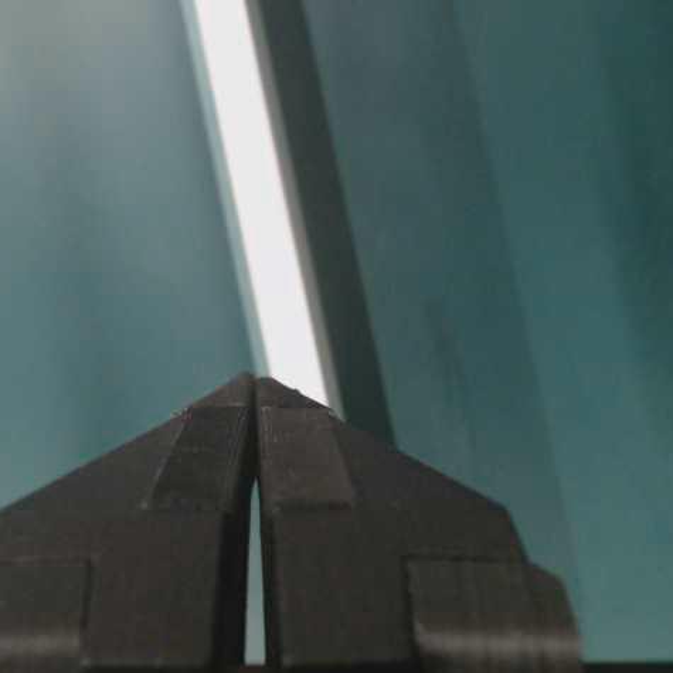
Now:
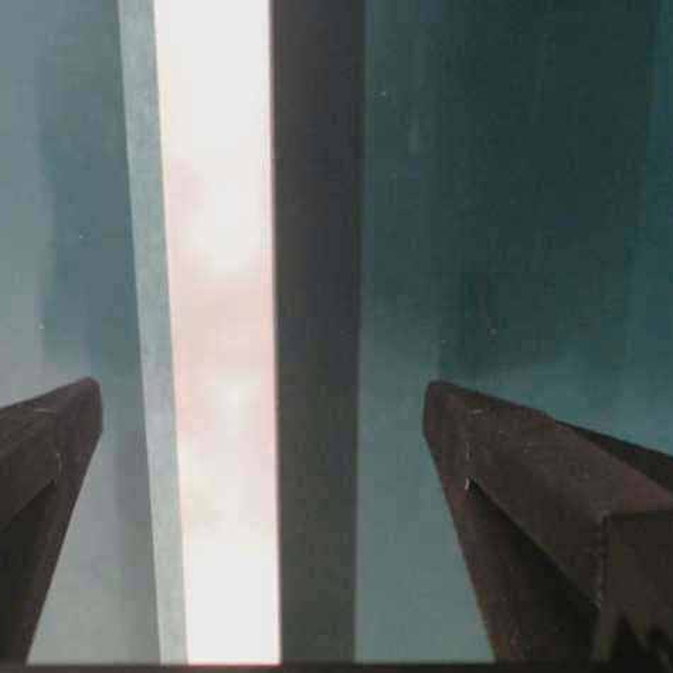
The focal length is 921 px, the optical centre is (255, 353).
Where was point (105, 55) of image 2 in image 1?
[221, 228]
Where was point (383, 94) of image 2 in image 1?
[359, 219]
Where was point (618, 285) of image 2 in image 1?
[508, 291]
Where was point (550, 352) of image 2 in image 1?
[482, 335]
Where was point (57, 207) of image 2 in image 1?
[205, 305]
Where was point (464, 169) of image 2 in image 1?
[408, 247]
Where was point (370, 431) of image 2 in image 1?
[391, 400]
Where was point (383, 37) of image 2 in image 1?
[353, 193]
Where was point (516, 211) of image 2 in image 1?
[442, 263]
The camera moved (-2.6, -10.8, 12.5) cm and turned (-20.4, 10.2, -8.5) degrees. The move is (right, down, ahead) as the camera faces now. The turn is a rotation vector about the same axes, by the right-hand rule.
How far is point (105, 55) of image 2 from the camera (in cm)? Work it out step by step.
In image 1: (221, 228)
Lens distortion: small
Without the rotation = (221, 228) rotated by (20.4, -10.2, 8.5) degrees = (87, -164)
Disparity in y = -164 - 55 = -219 px
Pixels from centre = -164 - 353 = -517 px
Depth = (focal length * move down - pixels from centre * move ahead) / disparity = (921 * (-10.8) - (-517) * 12.5) / (-219) = (-9946.8 - (-6462.5)) / (-219) = -3484.3 / (-219) = 15.9 cm
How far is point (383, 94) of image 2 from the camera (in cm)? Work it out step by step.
In image 1: (359, 219)
Lens distortion: small
Without the rotation = (359, 219) rotated by (20.4, -10.2, 8.5) degrees = (243, -141)
Disparity in y = -141 - 94 = -235 px
Pixels from centre = -141 - 353 = -494 px
Depth = (focal length * move down - pixels from centre * move ahead) / disparity = (921 * (-10.8) - (-494) * 12.5) / (-235) = (-9946.8 - (-6175)) / (-235) = -3771.8 / (-235) = 16.1 cm
